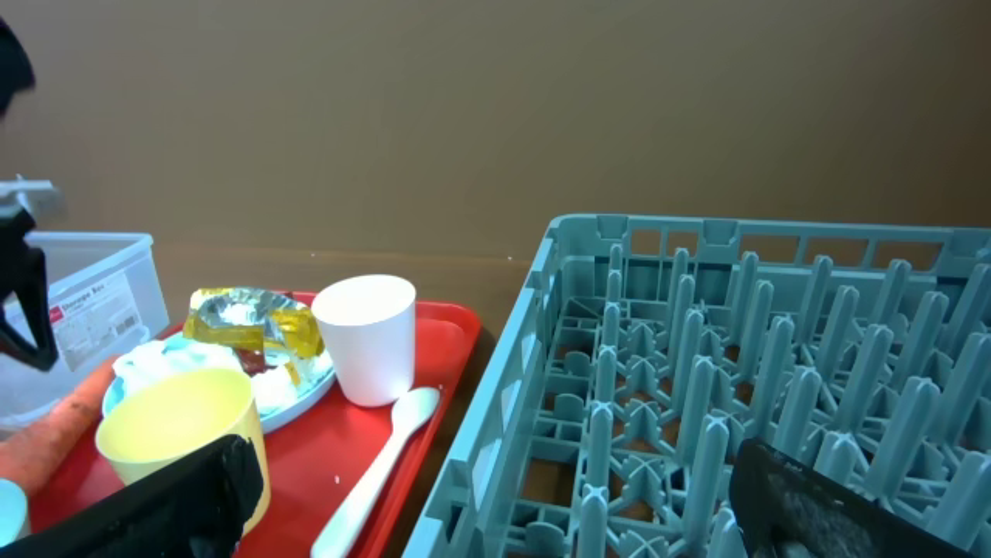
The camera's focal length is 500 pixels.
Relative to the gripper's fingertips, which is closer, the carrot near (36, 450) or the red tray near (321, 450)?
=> red tray
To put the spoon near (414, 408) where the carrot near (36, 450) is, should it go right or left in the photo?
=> left
